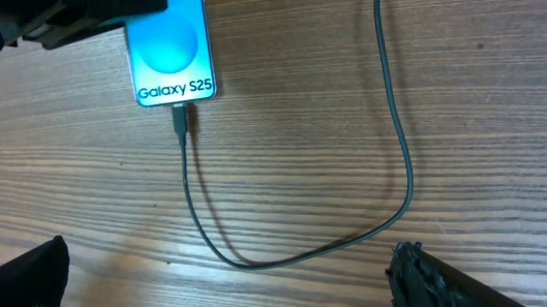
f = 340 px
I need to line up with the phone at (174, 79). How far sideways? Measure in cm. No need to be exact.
5 cm left
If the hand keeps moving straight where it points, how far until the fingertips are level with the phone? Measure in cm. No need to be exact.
21 cm
